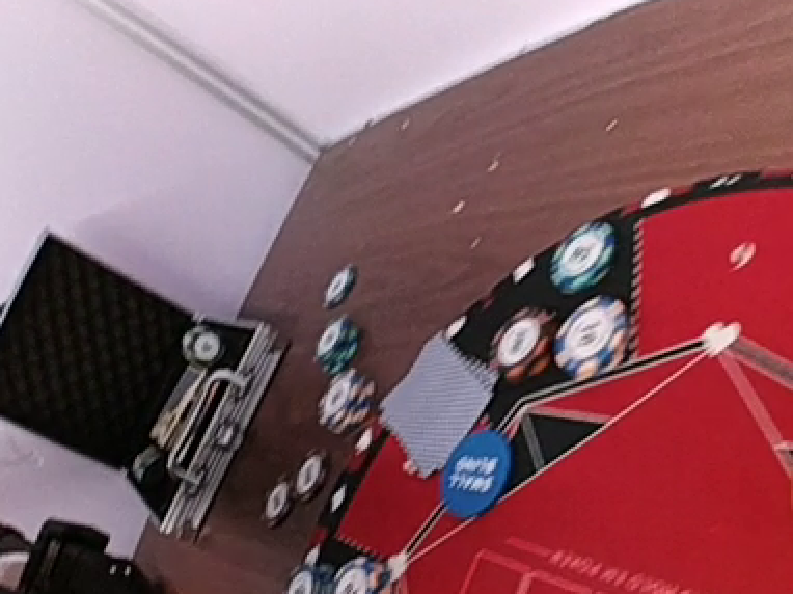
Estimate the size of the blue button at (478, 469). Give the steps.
Actual span ≈ 4.7 cm
Edges: (456, 515), (497, 433)
Span in pixels = √((497 - 456)² + (515 - 433)²) = 92 px
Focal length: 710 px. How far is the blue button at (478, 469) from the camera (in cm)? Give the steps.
Depth = focal length × actual span / span in pixels = 710 × 4.7 / 92 = 36.3 cm
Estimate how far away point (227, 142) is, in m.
0.827
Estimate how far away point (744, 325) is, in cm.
28.7
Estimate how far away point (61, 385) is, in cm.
68.8
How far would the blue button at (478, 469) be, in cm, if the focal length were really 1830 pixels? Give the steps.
Depth = focal length × actual span / span in pixels = 1830 × 4.7 / 92 = 93.5 cm
